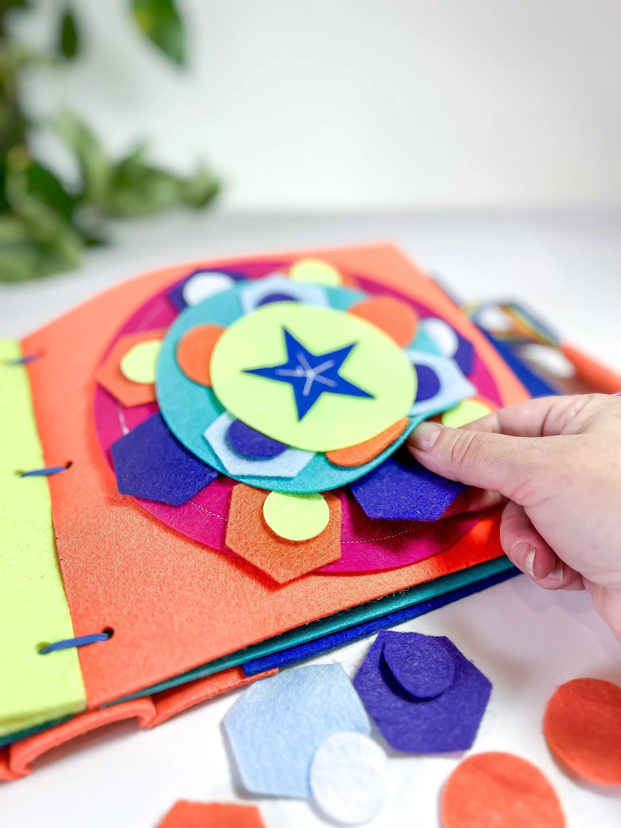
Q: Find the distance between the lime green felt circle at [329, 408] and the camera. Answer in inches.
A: 13.4 in
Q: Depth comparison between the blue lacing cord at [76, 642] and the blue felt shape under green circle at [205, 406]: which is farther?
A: the blue felt shape under green circle
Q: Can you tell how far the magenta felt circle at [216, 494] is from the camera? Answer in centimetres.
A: 32.2 cm
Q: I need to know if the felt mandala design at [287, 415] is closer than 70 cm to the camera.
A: yes
